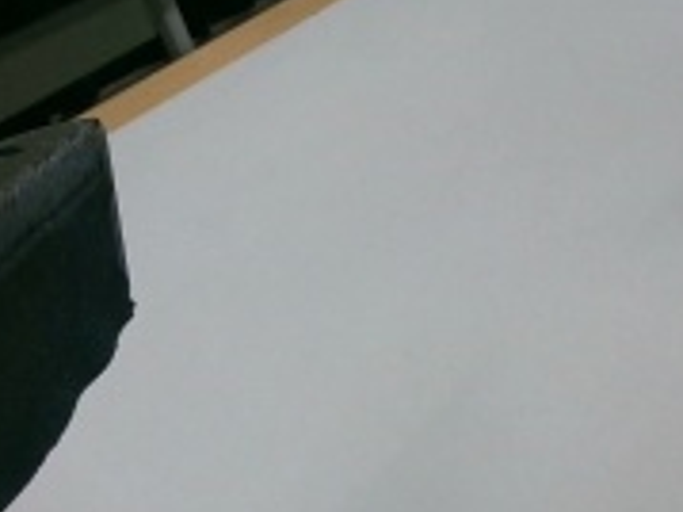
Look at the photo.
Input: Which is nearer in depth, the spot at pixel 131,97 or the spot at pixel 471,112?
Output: spot at pixel 471,112
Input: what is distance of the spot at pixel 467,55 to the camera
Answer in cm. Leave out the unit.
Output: 44.1
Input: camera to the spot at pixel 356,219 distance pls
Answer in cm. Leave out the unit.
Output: 34.4
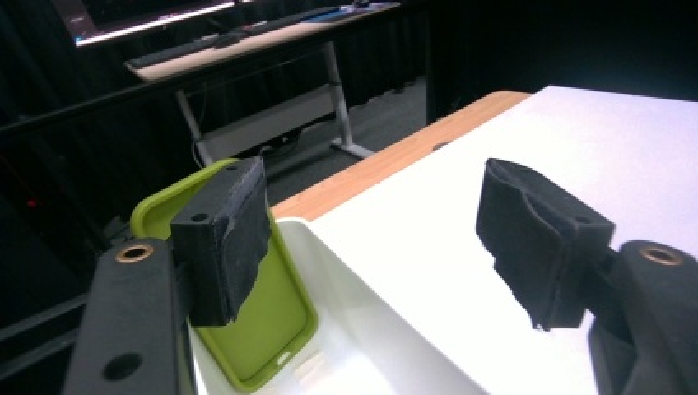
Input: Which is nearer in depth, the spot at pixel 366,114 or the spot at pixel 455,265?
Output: spot at pixel 455,265
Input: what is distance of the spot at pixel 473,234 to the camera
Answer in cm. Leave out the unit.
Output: 35.2
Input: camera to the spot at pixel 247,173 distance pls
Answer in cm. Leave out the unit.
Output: 9.8
